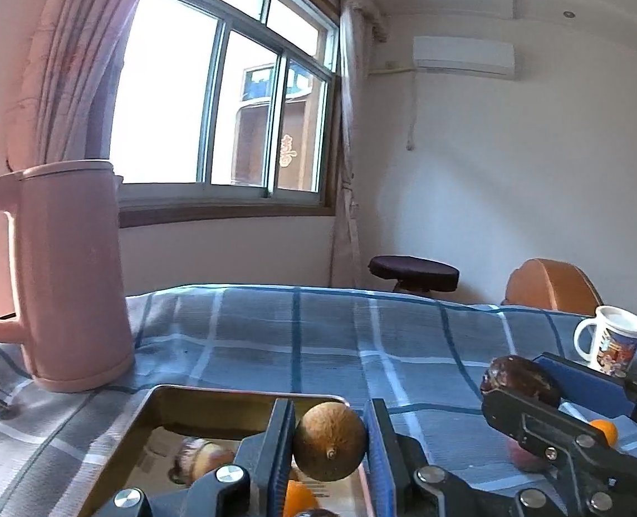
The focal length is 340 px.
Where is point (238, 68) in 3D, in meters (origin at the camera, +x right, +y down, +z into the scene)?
(-0.413, -1.021, 1.575)

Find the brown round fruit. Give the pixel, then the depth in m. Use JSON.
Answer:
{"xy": [329, 449], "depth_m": 0.093}

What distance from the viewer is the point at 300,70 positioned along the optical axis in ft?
6.788

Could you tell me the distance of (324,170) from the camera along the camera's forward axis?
246.7 cm

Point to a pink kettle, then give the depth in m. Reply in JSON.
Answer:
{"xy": [50, 277], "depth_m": 0.254}

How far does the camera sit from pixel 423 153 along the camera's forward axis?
99.50 inches

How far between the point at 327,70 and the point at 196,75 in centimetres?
120.1

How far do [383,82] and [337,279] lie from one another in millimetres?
1717

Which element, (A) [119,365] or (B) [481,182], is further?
(B) [481,182]

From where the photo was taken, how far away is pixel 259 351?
0.381 meters

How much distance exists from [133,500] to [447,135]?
277.3 cm

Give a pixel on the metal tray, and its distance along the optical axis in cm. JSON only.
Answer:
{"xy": [139, 438], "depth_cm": 18.8}

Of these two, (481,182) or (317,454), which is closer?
(317,454)

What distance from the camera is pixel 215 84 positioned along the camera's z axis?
1401mm

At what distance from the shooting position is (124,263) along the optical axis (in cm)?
108.0

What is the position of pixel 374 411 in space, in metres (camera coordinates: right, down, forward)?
(0.018, 0.049, 0.102)

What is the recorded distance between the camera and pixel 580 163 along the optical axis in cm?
193.5

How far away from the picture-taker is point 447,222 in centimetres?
250.5

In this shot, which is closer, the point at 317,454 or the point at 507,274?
the point at 317,454

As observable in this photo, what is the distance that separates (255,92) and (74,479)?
6.349 ft
